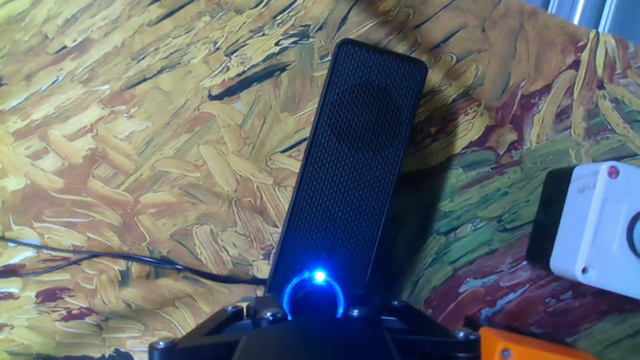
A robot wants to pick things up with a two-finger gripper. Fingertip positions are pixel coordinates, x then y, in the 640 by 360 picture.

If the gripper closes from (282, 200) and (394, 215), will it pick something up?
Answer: Yes

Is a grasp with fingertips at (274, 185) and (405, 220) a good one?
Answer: Yes

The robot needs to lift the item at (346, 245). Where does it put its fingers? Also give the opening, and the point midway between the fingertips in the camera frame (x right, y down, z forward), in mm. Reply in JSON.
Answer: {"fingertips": [[287, 160], [406, 194]], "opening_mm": 81, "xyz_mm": [16, 1, 295]}

